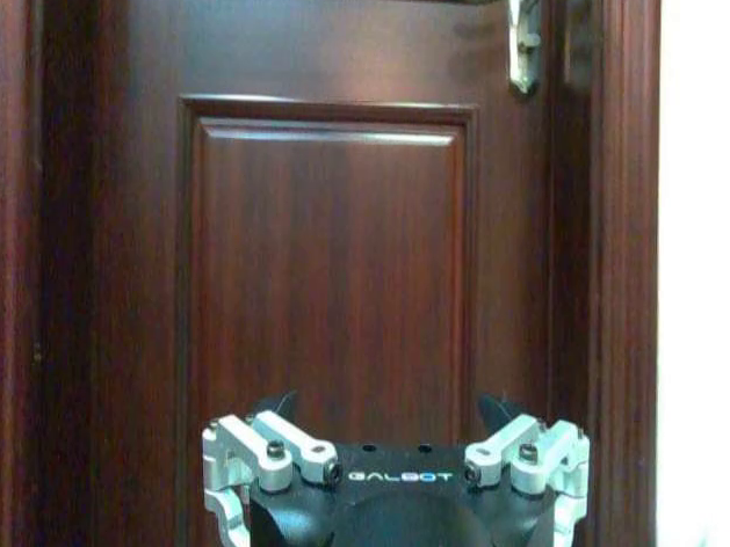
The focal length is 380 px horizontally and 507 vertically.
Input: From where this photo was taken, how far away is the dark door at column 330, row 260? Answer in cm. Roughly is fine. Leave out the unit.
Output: 59
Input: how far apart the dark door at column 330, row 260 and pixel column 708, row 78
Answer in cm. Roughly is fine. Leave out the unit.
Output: 55
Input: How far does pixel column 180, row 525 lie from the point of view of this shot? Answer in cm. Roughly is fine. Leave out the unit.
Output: 58
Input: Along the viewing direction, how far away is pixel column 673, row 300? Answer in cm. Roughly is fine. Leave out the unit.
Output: 50
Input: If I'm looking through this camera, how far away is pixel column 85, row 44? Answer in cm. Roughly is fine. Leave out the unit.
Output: 54
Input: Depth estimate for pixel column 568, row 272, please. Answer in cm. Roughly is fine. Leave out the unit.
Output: 54
